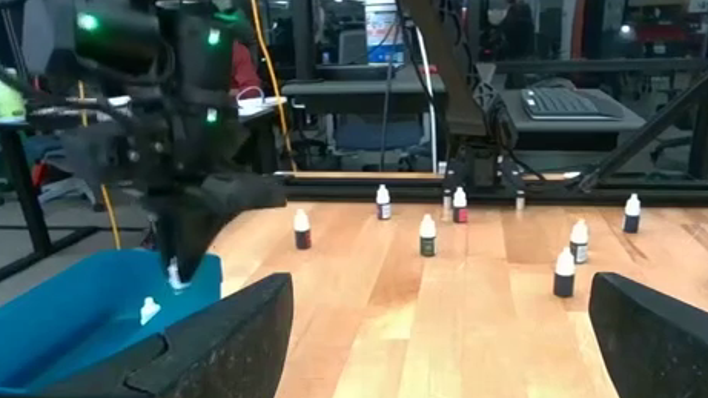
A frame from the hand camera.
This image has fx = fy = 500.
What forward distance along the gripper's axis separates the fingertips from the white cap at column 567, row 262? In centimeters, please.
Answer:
Roughly 34.9cm
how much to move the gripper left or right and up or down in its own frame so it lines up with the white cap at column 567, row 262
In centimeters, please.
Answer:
15.3cm to the right, 16.4cm down
